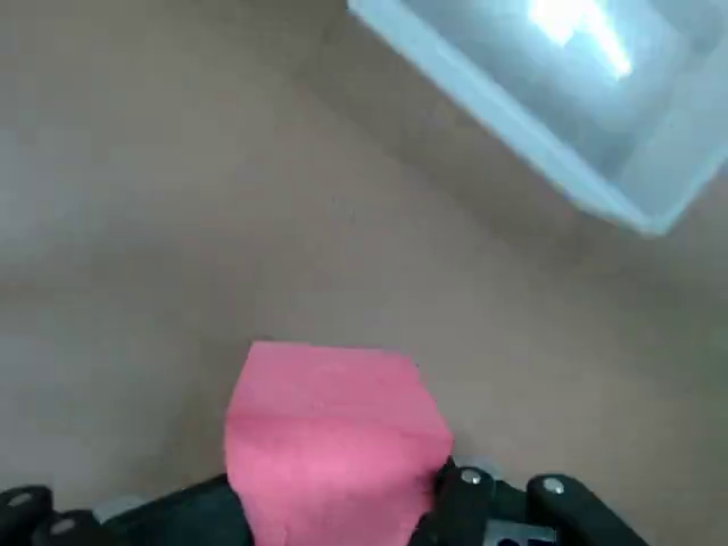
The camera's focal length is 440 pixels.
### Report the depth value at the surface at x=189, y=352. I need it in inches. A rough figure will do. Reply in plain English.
The camera is separated from the surface at x=189, y=352 by 17 in.

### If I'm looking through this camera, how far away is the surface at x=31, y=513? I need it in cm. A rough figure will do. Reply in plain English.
The estimated depth of the surface at x=31, y=513 from the camera is 10 cm.

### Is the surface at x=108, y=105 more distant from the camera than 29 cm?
Yes.

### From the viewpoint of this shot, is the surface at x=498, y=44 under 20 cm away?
No.

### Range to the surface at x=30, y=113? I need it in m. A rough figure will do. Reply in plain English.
Measured from the camera, the surface at x=30, y=113 is 0.37 m away.

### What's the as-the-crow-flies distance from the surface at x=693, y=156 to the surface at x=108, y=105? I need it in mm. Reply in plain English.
The direct distance between the surface at x=693, y=156 and the surface at x=108, y=105 works out to 499 mm.

